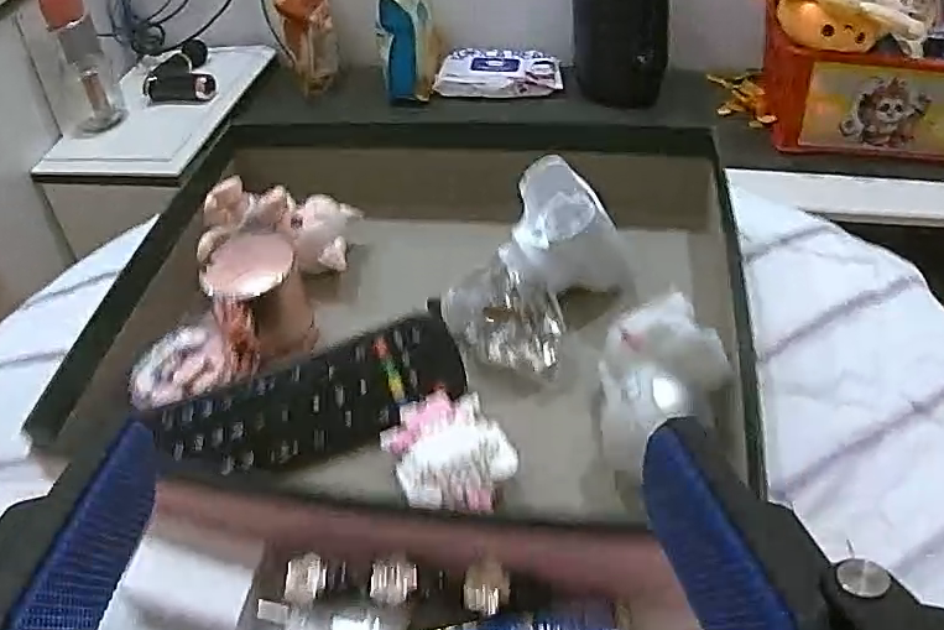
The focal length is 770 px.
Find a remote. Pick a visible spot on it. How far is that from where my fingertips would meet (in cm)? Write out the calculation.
Where the fingertips would meet: pixel (401, 439), depth: about 12.9 cm
Remote: pixel (323, 406), depth: about 31.1 cm
Ahead = object depth - fingertip depth = 31.1 - 12.9 = 18.2 cm
Right of the fingertips: about -3.1 cm
Down from the fingertips: about 3.7 cm
Straight-line distance = sqrt(ahead^2 + right^2 + down^2) = sqrt(18.2^2 + (-3.1)^2 + 3.7^2) = 18.8 cm
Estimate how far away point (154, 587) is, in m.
0.25
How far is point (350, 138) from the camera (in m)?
0.43
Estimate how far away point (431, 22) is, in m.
1.20
